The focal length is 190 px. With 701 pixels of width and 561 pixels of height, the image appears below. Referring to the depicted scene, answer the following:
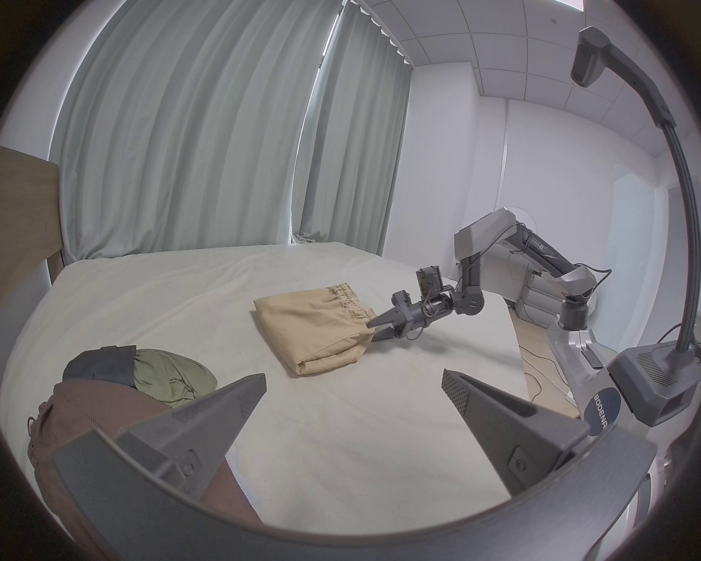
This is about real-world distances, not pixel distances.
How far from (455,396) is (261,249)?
1.209 meters

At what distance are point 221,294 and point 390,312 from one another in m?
0.473

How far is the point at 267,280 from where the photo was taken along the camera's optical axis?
25.68 inches

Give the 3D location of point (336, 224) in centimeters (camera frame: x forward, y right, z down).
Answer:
(177.6, -13.4, -53.8)

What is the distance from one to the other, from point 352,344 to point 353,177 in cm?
170.0

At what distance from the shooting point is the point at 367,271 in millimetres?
990

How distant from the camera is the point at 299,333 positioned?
341 millimetres

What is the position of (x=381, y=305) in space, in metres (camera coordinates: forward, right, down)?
(0.612, 0.101, 0.082)

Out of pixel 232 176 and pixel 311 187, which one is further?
pixel 311 187

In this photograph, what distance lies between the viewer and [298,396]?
0.259m

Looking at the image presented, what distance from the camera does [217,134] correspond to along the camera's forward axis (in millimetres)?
740

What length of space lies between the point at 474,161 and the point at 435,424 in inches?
118.33

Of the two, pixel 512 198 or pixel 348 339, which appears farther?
pixel 512 198

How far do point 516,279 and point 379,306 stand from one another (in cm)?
257.1

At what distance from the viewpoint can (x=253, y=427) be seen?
0.636 feet

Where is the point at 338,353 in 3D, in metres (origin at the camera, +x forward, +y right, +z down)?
(0.347, -0.022, 0.138)

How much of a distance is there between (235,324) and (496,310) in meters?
1.027

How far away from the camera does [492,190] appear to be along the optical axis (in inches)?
79.09

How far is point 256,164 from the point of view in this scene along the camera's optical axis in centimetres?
99.8

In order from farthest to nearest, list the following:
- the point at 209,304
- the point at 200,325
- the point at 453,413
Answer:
the point at 209,304
the point at 200,325
the point at 453,413

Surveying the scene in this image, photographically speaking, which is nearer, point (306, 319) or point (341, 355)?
point (341, 355)

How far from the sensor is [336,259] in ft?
3.715

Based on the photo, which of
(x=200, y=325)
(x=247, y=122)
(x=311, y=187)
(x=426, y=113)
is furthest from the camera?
(x=426, y=113)
